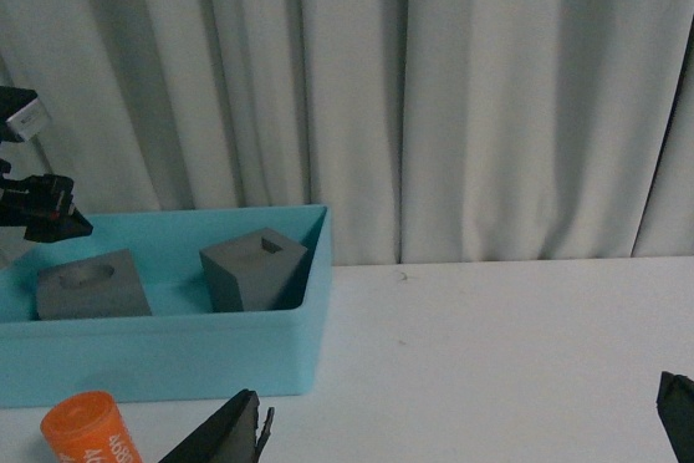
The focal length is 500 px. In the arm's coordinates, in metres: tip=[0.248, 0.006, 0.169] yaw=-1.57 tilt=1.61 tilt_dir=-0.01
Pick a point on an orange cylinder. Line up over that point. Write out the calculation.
Orange cylinder: at (83, 428)
Spot straight below the gripper: below the picture
Error right in the picture ≈ -0.238 m
Error up in the picture ≈ 0.184 m
Picture right, in the arm's axes = (cos(yaw), sin(yaw)) = (cos(-1.57), sin(-1.57)) = (0.001, -1.000)
Picture up, in the arm's axes = (-sin(yaw), cos(yaw)) = (1.000, 0.001)
Move = error right * picture right + error up * picture up = -0.238 * (0.001, -1.000) + 0.184 * (1.000, 0.001) = (0.184, 0.238) m
Target = tip + move = (0.248, 0.006) + (0.184, 0.238) = (0.432, 0.244) m
Distance to move = sqrt(0.184^2 + 0.238^2) = 0.301 m
Lined up before the move (within 0.02 m)? 0.301 >= 0.02, so no
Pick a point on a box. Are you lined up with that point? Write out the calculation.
Box: at (183, 351)
Spot straight below the gripper: below the picture
Error right in the picture ≈ -0.207 m
Error up in the picture ≈ 0.287 m
Picture right, in the arm's axes = (cos(yaw), sin(yaw)) = (cos(-1.57), sin(-1.57)) = (0.001, -1.000)
Picture up, in the arm's axes = (-sin(yaw), cos(yaw)) = (1.000, 0.001)
Move = error right * picture right + error up * picture up = -0.207 * (0.001, -1.000) + 0.287 * (1.000, 0.001) = (0.287, 0.207) m
Target = tip + move = (0.248, 0.006) + (0.287, 0.207) = (0.535, 0.213) m
Distance to move = sqrt(0.287^2 + 0.207^2) = 0.354 m
Lined up (within 0.02 m)? 0.354 >= 0.02, so no
